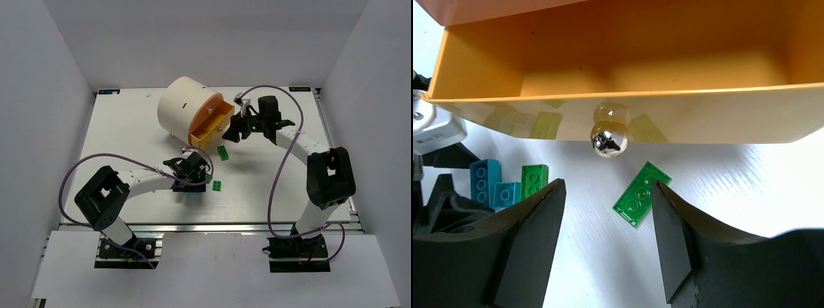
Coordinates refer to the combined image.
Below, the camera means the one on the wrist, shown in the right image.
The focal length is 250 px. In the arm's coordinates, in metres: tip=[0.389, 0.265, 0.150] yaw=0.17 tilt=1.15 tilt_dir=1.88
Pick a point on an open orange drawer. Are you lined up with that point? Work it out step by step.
Open orange drawer: pixel (721, 115)
Where the gripper would land if it went straight down: (647, 200)
Offset right in the picture ≈ 0.064 m
Offset up in the picture ≈ 0.031 m
Picture right, in the arm's axes = (cos(yaw), sin(yaw)) = (cos(0.17), sin(0.17)) = (0.986, 0.169)
Picture up, in the arm's axes = (-sin(yaw), cos(yaw)) = (-0.169, 0.986)
Move = offset right · picture right + offset up · picture up = 0.064 · (0.986, 0.169) + 0.031 · (-0.169, 0.986) = (0.058, 0.041) m
Target = tip + move = (0.389, 0.265) + (0.058, 0.041) = (0.447, 0.306) m
Distance to move = √(0.058² + 0.041²) = 0.071 m
Lined up (within 0.02 m)? 0.071 ≥ 0.02, so no
